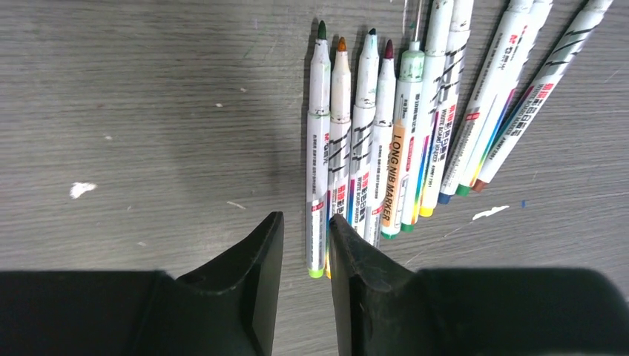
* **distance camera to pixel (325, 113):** 14.0 centimeters
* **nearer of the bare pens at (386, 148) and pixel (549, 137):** the bare pens at (386, 148)
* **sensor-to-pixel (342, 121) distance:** 14.3 centimeters
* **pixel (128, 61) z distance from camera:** 11.4 centimeters
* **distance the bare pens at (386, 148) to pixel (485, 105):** 5.4 centimeters
